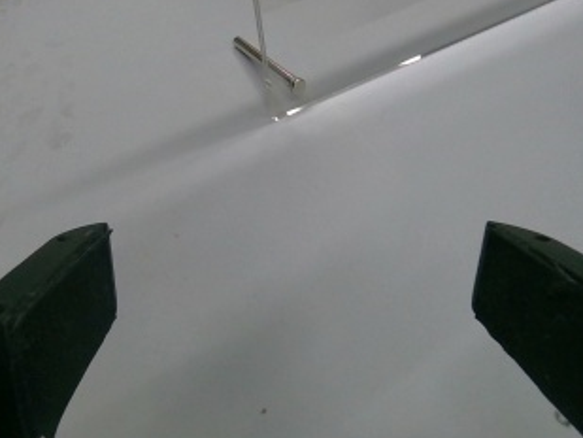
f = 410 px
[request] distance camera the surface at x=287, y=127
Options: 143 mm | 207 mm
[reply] 207 mm
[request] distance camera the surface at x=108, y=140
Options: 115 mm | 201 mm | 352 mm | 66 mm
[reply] 201 mm
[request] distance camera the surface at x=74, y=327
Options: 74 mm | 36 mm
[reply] 74 mm
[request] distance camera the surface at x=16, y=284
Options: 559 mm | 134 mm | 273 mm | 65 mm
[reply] 65 mm
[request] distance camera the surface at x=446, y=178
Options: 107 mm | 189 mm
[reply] 189 mm
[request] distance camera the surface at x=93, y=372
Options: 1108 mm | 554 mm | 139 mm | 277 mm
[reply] 139 mm
